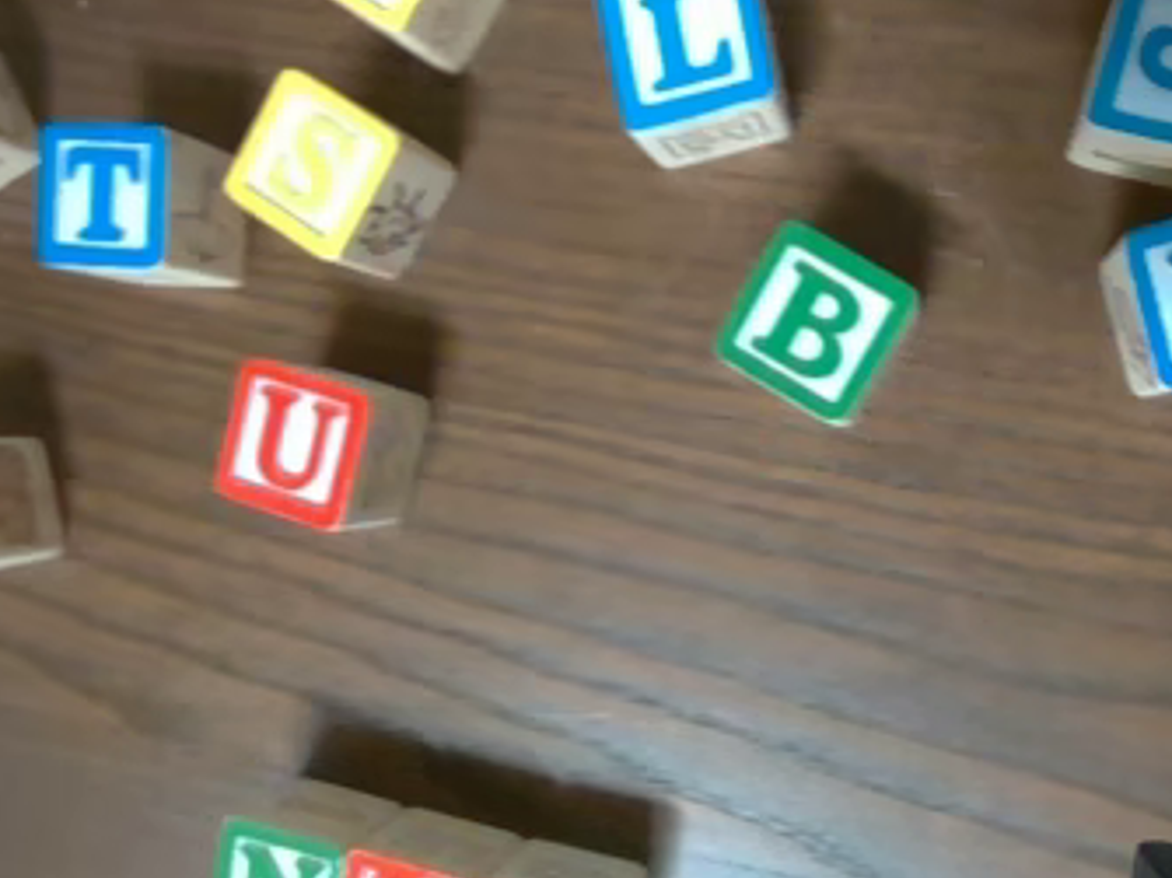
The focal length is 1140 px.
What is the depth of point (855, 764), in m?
0.255
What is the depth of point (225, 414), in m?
0.273
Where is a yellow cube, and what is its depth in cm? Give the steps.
Position in the image: (334, 180)
Endpoints: (302, 248), (374, 116)
Apparent size = √((374 - 302)² + (248 - 116)²) = 150 px
Physical size ≈ 3.1 cm
Distance = focal length · physical size / apparent size = 1140 · 3.1 / 150 = 23.6 cm
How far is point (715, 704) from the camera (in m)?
0.259
